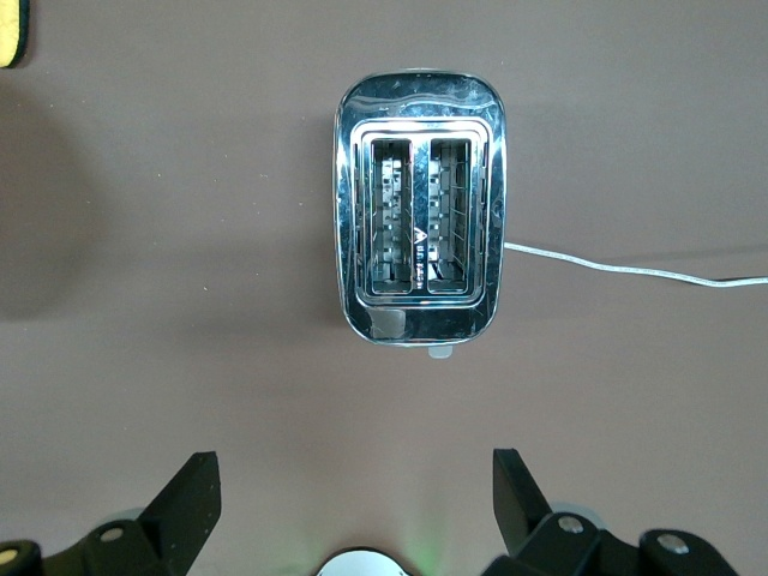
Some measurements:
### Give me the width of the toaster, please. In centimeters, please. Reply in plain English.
That'd be about 15.2 cm.

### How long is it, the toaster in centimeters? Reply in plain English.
Around 24.1 cm long.

